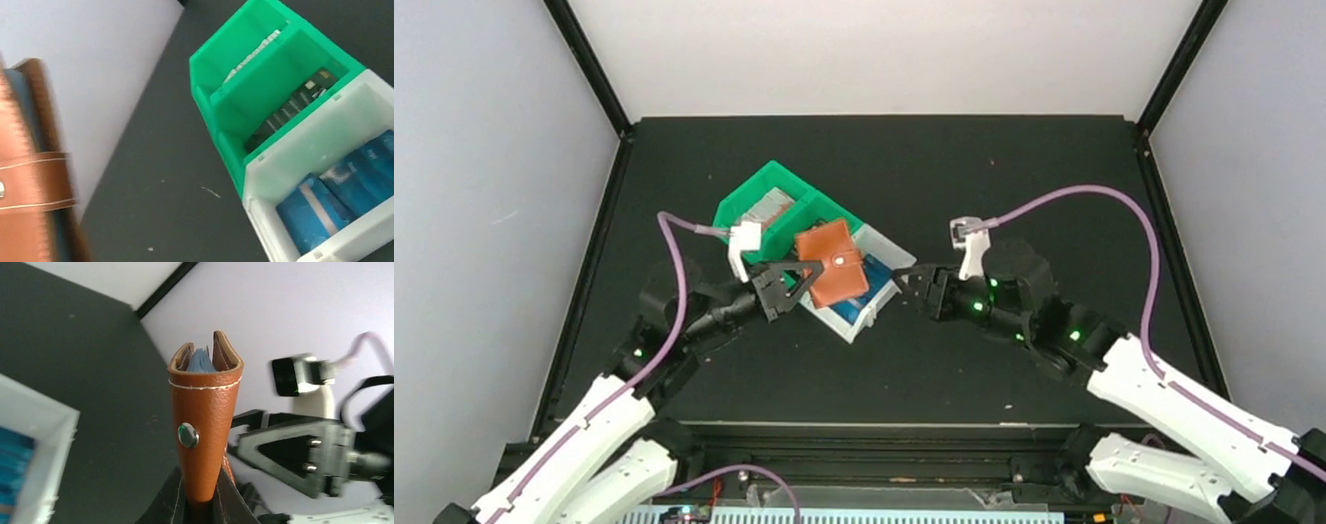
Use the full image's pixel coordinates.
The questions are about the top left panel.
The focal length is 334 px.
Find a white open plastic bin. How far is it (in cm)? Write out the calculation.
Position in the image: (377, 102)
Opposite edges: (298, 124), (391, 239)
Apparent span = sqrt((391 - 298)^2 + (239 - 124)^2) = 148 px
Physical span: about 12.8 cm
Depth = focal length * physical span / apparent span = 334 * 12.8 / 148 = 28.9 cm
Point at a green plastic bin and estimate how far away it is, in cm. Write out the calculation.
Position in the image: (271, 69)
Opposite edges: (209, 133), (313, 26)
Apparent span = sqrt((313 - 209)^2 + (133 - 26)^2) = 149 px
Physical span: about 18.0 cm
Depth = focal length * physical span / apparent span = 334 * 18.0 / 149 = 40.3 cm
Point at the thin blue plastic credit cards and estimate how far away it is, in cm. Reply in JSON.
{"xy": [351, 189], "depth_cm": 32.3}
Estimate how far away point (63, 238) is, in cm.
13.1
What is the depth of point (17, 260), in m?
0.138
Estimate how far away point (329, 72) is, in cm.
40.1
